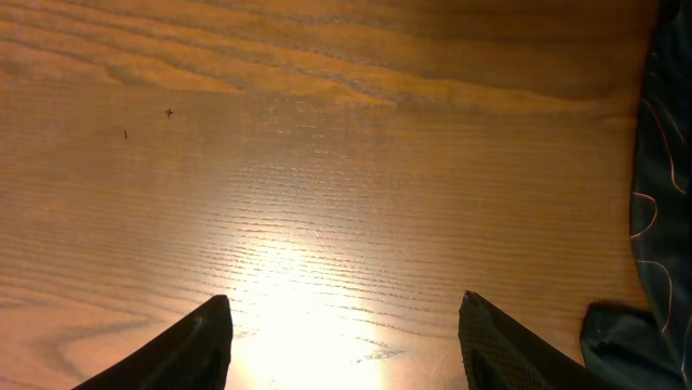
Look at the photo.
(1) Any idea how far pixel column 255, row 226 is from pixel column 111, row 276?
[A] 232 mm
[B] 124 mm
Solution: [B]
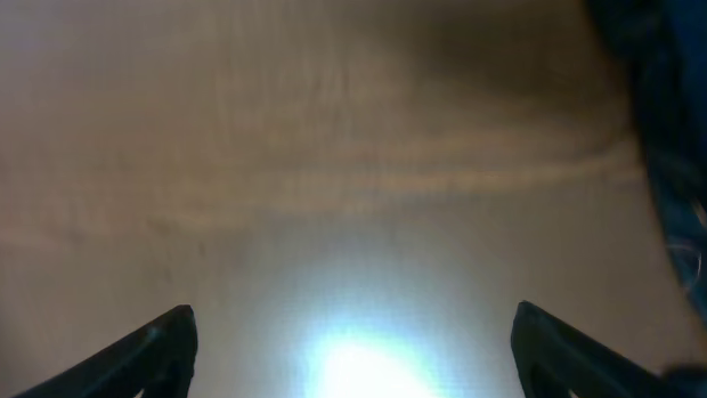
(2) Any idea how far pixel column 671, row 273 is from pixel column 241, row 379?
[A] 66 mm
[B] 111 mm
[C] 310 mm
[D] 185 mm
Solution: [C]
